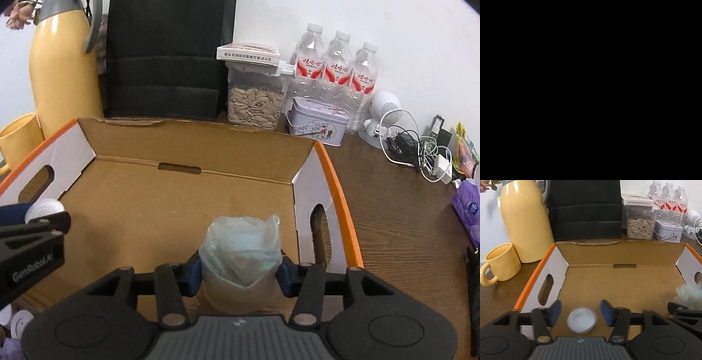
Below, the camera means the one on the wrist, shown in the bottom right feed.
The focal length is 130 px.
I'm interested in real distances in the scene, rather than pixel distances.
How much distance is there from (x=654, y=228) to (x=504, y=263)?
51.2 centimetres

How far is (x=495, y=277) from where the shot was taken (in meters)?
0.28

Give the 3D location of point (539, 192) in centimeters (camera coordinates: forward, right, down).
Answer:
(27.8, -13.6, -21.4)

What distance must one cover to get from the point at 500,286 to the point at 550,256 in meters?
0.18

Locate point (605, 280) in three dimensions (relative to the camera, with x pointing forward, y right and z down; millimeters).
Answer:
(268, 31, 22)

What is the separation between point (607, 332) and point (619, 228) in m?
0.34

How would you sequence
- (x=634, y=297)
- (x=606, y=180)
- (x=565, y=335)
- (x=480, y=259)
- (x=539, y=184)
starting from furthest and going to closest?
(x=480, y=259)
(x=539, y=184)
(x=606, y=180)
(x=634, y=297)
(x=565, y=335)

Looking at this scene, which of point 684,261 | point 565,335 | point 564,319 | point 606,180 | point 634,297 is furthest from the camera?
point 606,180

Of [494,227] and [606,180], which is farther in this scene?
[494,227]

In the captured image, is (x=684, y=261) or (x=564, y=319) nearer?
(x=564, y=319)

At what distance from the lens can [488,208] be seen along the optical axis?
18.45 inches

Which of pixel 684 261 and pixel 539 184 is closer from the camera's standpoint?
pixel 684 261

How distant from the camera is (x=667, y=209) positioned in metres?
0.40

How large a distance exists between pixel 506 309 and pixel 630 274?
0.28 metres

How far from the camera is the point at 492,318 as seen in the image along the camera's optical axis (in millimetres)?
194

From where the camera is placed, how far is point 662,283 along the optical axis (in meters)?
0.24

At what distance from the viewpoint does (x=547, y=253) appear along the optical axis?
0.24 m

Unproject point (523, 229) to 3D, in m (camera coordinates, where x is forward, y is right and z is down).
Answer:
(0.288, -0.177, -0.108)

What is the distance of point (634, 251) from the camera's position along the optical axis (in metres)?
0.28

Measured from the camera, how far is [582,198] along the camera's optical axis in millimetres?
366

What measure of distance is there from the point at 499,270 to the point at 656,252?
397mm

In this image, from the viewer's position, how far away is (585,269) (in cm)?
29.9

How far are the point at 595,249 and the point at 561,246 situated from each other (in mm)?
78
